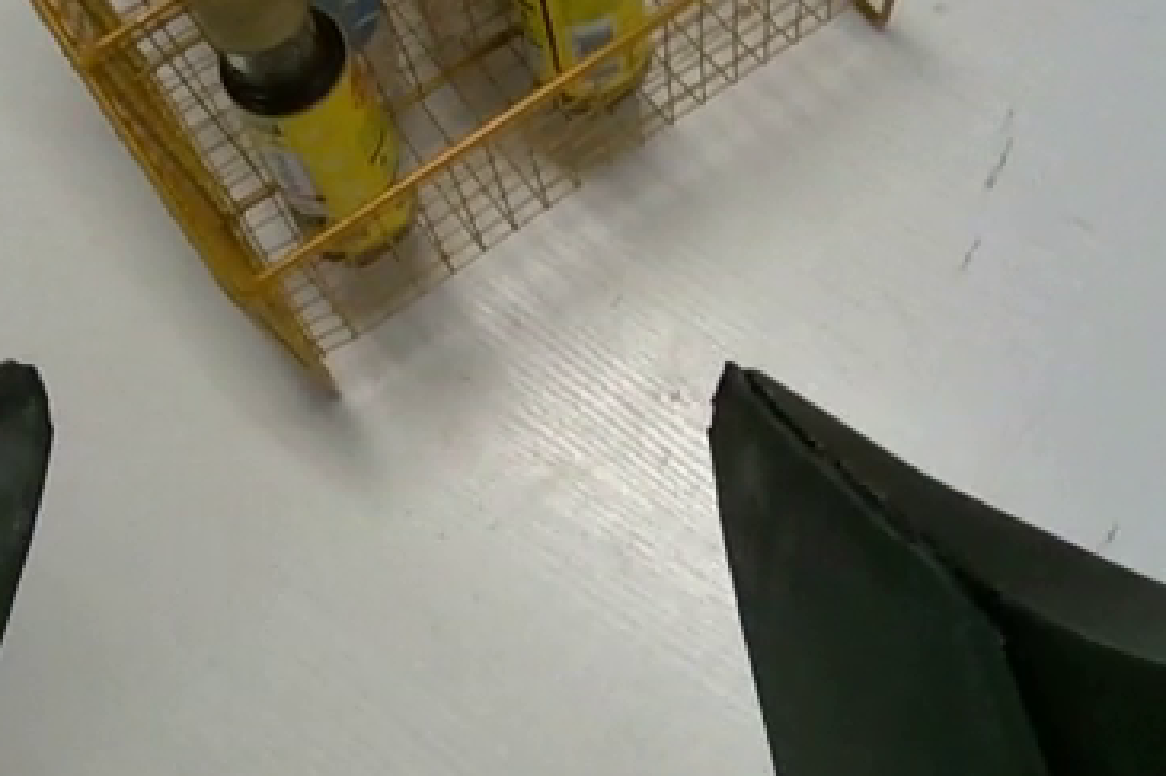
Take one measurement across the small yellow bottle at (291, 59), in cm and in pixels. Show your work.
True size ≈ 3.4 cm
Opposite edges: (229, 91), (340, 35)
Size in the image = √((340 - 229)² + (91 - 35)²) = 124 px
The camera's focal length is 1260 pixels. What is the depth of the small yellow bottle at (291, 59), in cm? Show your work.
Depth = focal length · true size / size in the image = 1260 · 3.4 / 124 = 34.5 cm
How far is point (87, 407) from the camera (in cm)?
48.5
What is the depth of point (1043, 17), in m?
0.467
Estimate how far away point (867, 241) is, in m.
0.449
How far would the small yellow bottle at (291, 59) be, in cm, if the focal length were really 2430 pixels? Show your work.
Depth = focal length · true size / size in the image = 2430 · 3.4 / 124 = 66.6 cm
